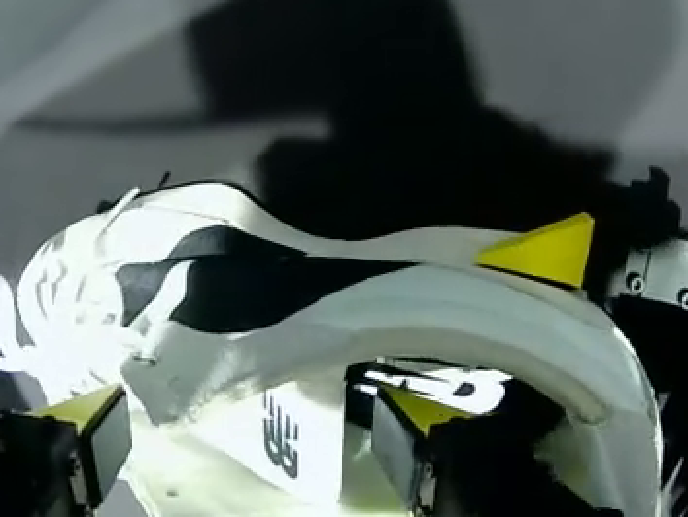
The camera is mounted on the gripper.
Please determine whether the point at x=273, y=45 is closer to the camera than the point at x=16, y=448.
no

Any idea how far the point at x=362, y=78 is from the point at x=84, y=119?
roughly 6.3 inches

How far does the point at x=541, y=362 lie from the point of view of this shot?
roughly 3.5 inches

